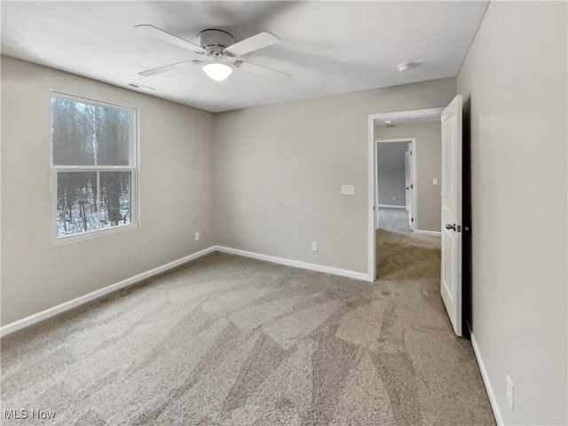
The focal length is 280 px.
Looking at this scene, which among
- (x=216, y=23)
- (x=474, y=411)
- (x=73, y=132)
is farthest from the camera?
(x=73, y=132)

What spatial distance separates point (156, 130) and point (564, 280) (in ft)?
13.4

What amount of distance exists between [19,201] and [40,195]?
0.17m

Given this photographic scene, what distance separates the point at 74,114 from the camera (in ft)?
9.48

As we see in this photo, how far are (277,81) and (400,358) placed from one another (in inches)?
114

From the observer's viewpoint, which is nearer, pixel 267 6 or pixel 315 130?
pixel 267 6

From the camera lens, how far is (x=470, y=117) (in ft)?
7.18

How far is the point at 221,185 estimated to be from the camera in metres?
4.76

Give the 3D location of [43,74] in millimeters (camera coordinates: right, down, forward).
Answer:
(-2245, -1299, 2584)

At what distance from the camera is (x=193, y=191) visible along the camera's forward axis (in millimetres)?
4395

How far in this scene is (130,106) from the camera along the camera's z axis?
133 inches

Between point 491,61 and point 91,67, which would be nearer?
point 491,61

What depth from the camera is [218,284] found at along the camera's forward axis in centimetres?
346

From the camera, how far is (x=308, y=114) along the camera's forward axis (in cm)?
381

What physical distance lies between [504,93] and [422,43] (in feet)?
3.43

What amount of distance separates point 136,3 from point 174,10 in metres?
0.22

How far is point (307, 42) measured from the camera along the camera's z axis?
2.15 m

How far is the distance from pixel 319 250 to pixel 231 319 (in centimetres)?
170

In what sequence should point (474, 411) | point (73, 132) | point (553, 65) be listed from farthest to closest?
point (73, 132), point (474, 411), point (553, 65)

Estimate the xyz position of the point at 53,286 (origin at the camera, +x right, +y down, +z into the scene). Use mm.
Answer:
(-2282, 726, 2738)

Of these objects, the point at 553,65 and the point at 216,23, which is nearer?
the point at 553,65

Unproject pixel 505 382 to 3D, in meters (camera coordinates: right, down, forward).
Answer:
(1.13, 0.86, 1.41)

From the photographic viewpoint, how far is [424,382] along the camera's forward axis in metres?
1.80
